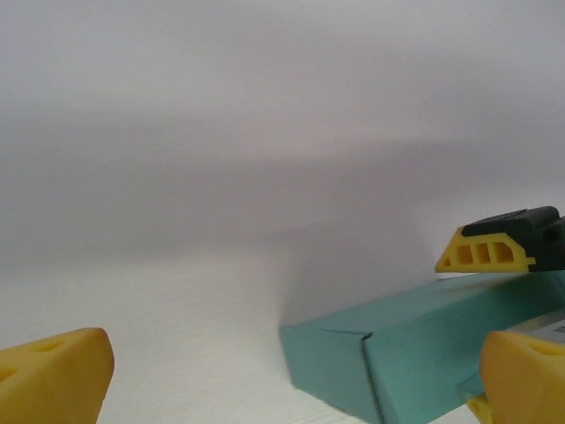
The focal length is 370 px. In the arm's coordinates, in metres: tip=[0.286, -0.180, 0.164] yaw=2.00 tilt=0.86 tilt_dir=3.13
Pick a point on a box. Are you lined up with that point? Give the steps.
Box: pixel (389, 360)
Spot straight below the gripper: (194, 333)
Offset right in the picture ≈ 0.063 m
Offset up in the picture ≈ -0.009 m
Picture right, in the arm's axes = (cos(yaw), sin(yaw)) = (cos(2.00), sin(2.00)) = (-0.416, 0.909)
Picture up, in the arm's axes = (-sin(yaw), cos(yaw)) = (-0.909, -0.416)
Move = offset right * picture right + offset up * picture up = 0.063 * (-0.416, 0.909) + (-0.009) * (-0.909, -0.416) = (-0.018, 0.061) m
Target = tip + move = (0.286, -0.180) + (-0.018, 0.061) = (0.268, -0.119) m
Distance to move = sqrt((-0.018)^2 + 0.061^2) = 0.064 m
Lined up (within 0.02 m)? 0.064 >= 0.02, so no
